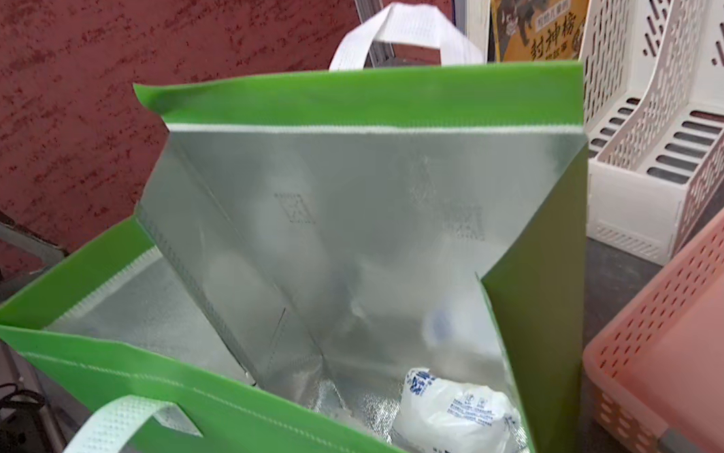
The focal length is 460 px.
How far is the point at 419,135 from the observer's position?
21.1cm

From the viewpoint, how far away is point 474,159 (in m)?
0.21

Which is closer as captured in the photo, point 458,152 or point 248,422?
point 248,422

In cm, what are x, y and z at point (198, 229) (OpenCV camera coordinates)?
(-9.7, 0.3, 29.6)

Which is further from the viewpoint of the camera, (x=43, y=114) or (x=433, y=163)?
(x=43, y=114)

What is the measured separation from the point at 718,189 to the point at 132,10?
0.75 metres

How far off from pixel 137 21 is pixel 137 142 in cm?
15.0

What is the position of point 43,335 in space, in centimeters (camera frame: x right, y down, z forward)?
(-12.5, 4.2, 19.8)

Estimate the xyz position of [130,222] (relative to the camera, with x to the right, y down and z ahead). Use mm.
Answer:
(-120, 0, 263)

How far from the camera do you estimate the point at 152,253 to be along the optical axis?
27.2 centimetres

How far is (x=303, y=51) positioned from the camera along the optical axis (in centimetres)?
85.5

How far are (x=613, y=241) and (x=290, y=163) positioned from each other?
1.122 feet

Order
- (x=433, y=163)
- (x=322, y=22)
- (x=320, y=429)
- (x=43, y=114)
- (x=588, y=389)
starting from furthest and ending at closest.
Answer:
(x=322, y=22) > (x=43, y=114) > (x=588, y=389) > (x=433, y=163) > (x=320, y=429)

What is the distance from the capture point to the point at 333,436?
143 millimetres

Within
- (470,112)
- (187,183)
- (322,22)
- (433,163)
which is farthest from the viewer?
(322,22)

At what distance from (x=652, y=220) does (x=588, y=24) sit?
21.3 cm

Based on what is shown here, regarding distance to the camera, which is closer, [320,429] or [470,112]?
[320,429]

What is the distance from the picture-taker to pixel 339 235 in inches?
11.34

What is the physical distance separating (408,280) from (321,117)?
0.11 m

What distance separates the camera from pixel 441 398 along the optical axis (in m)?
0.34

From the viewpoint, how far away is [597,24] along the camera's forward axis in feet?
1.60

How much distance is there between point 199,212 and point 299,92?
0.366ft

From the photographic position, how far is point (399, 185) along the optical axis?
23.7 centimetres
